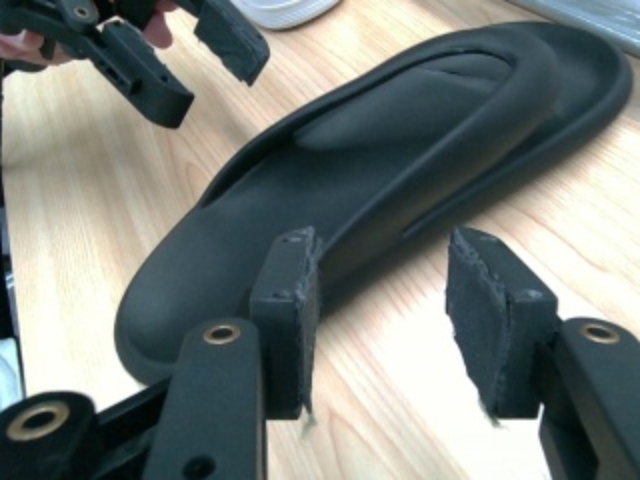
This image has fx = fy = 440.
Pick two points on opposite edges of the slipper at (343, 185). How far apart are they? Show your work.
True size ≈ 28.0 cm
Endpoints: (116, 320), (594, 36)
Size in pixels = √((594 - 116)² + (320 - 36)²) = 556 px
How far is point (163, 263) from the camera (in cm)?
20.6
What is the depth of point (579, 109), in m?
0.207
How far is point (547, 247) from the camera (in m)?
0.194
